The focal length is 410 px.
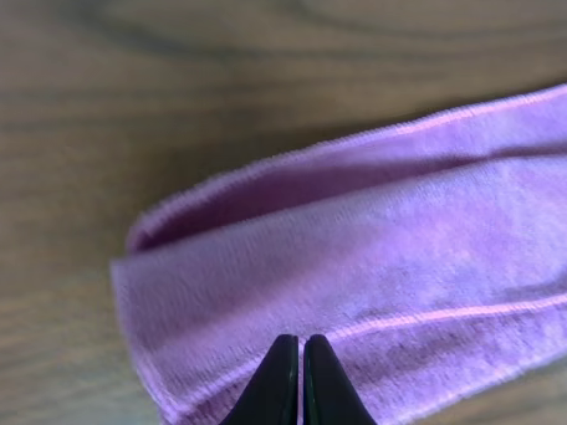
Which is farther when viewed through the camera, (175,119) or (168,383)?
(175,119)

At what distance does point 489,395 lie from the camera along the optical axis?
18.1 cm

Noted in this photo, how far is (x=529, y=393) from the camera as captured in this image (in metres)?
0.185

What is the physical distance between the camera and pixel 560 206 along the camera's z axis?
187 millimetres

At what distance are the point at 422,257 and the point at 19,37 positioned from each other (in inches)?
7.59

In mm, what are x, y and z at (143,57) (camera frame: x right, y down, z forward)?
(-61, -68, 178)

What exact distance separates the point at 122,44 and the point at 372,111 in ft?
0.385

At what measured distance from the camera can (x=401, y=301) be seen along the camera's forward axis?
6.58 inches

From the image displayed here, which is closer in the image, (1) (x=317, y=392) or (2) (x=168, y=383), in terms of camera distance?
(1) (x=317, y=392)

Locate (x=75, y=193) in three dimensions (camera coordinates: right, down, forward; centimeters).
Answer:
(-8.3, -0.8, 16.3)

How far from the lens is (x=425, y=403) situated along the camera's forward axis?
0.525 ft

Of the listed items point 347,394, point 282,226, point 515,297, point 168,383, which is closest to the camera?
point 347,394

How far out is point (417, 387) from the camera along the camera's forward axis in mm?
160

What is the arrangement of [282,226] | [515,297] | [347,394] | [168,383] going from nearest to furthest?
[347,394] < [168,383] < [282,226] < [515,297]

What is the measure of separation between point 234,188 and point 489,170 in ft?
0.383

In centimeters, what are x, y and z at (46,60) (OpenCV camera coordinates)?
(-9.8, -6.3, 17.0)

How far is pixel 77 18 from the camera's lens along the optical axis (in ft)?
0.576

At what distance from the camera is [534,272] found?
0.182m

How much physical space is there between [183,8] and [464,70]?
145mm

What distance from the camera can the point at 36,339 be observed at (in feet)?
0.498

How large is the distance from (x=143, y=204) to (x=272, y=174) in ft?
0.179

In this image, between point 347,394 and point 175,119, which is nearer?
point 347,394
